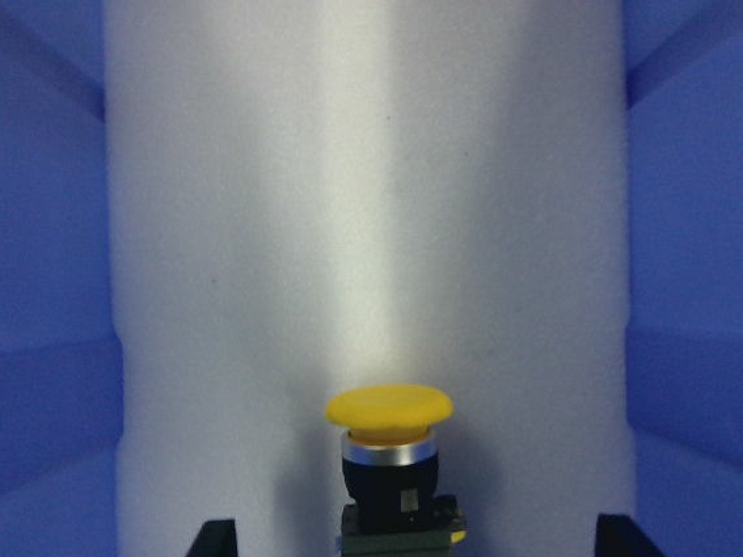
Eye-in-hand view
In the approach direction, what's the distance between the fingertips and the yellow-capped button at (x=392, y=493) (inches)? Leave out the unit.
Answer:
0.6
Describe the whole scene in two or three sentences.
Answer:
A push button with a yellow mushroom-shaped cap, a silver ring and a black body lies on a pale, foam-like surface. Blue walls run along the left and right sides, and dark gripper tips show at the bottom corners. The rest of the surface is empty apart from a few tiny specks.
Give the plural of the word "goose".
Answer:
Geese
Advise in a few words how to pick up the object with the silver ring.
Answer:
Grip its black body gently from both sides
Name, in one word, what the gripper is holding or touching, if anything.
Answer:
Nothing
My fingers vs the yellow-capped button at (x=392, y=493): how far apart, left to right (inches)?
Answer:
left 0.2
